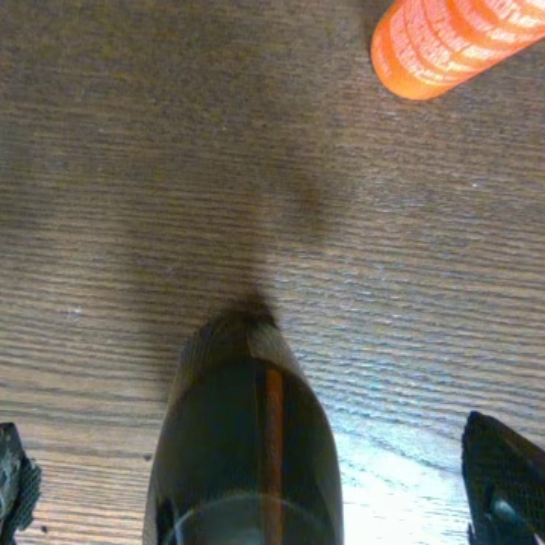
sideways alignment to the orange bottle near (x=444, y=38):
4.6 cm to the right.
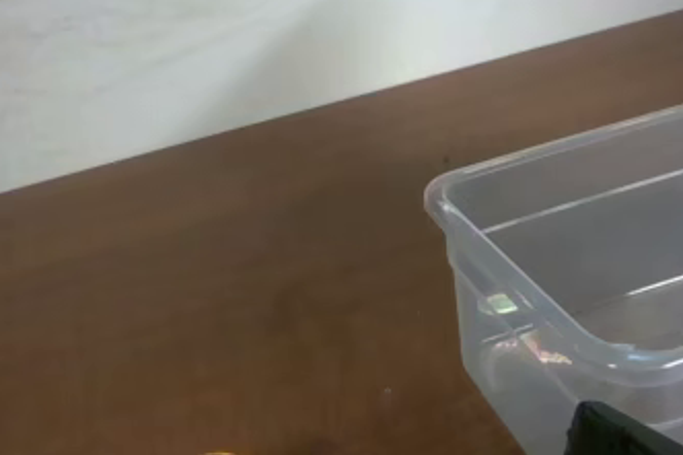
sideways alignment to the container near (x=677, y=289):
22.3 cm to the right.
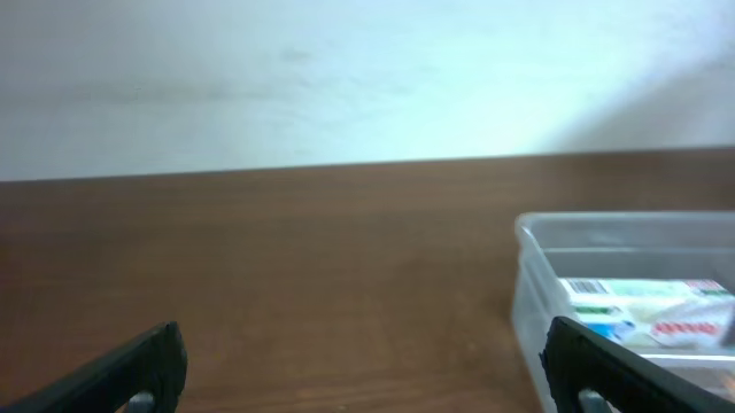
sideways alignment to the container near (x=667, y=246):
23.1 cm to the right.
